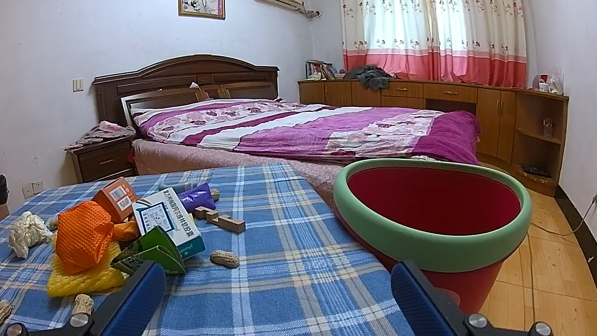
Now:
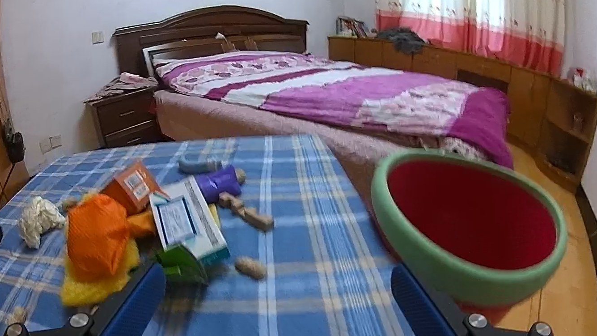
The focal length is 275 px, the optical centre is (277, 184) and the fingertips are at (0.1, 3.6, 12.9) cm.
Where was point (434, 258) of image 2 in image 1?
[395, 232]
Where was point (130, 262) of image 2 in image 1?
[113, 255]
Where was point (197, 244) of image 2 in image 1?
[175, 235]
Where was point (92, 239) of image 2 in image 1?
[80, 233]
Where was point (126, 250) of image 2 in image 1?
[110, 247]
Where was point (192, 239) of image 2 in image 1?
[170, 231]
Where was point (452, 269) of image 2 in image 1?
[413, 238]
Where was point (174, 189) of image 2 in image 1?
[154, 197]
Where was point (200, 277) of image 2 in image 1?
[178, 264]
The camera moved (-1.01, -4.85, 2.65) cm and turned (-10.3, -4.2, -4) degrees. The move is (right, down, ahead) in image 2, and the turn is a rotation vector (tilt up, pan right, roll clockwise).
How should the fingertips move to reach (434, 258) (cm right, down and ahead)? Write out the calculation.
Match in image 1: (395, 232)
Lens distortion: too large to triangulate
Estimated depth ≈ 18.3 cm
Right of the camera ≈ 12.3 cm
Down from the camera ≈ 5.8 cm
Offset = (right, down, depth) - fingertips = (12.3, 5.8, 18.3) - (0.1, 3.6, 12.9) = (12.2, 2.2, 5.4) cm
Between the fingers? no
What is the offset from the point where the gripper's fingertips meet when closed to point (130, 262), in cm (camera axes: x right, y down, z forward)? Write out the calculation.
Match in image 1: (113, 255)
Lens distortion: noticeable, but triangulation still works here
Corrected for the turn = (113, 255) rotated by (10.3, 4.2, 4) degrees = (140, 192)
Disparity in y = 192 - 262 = -70 px
Pixels from centre = 192 - 184 = 8 px
Depth = (focal length × move down - pixels from centre × move ahead) / disparity = (275 × (-4.85) - 8 × 2.65) / (-70) = (-1333.75 - 21.2) / (-70) = -1354.95 / (-70) = 19.4 cm
Right of the camera ≈ -11.9 cm
Down from the camera ≈ 6.3 cm
Offset = (right, down, depth) - fingertips = (-11.9, 6.3, 19.4) - (0.1, 3.6, 12.9) = (-12.0, 2.7, 6.5) cm
Between the fingers? no
